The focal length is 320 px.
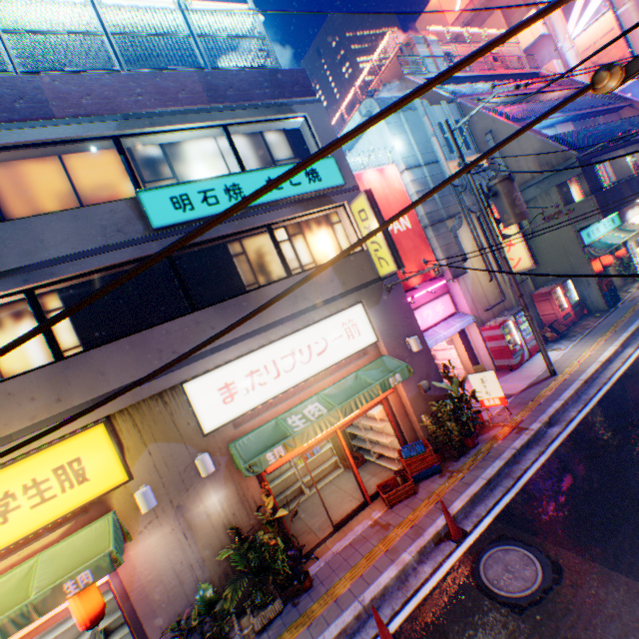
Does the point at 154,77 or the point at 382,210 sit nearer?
the point at 154,77

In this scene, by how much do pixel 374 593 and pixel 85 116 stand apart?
1205 cm

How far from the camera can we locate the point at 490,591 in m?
5.67

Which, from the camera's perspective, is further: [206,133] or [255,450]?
[206,133]

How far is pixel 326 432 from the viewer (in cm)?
873

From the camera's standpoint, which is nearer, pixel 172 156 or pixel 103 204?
pixel 103 204

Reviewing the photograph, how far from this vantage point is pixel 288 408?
8.45 metres

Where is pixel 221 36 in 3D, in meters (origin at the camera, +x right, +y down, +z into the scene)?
(-2.84, -8.19, 9.24)

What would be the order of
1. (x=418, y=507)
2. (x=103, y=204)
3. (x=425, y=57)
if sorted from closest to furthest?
(x=103, y=204) < (x=418, y=507) < (x=425, y=57)

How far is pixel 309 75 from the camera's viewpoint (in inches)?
2574

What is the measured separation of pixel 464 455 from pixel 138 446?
8.62m

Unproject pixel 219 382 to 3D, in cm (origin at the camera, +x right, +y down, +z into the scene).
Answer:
(-241, 152, 768)

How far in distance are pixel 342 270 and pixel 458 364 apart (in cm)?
877

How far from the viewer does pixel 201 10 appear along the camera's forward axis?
882 cm

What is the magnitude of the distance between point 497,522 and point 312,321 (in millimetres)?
6268

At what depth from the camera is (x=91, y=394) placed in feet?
21.4

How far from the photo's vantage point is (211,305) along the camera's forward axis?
791cm

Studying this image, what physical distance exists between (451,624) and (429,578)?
96cm

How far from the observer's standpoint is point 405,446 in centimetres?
970

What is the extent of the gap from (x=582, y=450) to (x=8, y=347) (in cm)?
1069

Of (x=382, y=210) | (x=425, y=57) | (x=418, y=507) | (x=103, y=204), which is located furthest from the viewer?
(x=425, y=57)

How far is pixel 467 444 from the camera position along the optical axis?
9.62 m

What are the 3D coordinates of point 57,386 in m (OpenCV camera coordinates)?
(-5.18, 1.33, 6.31)
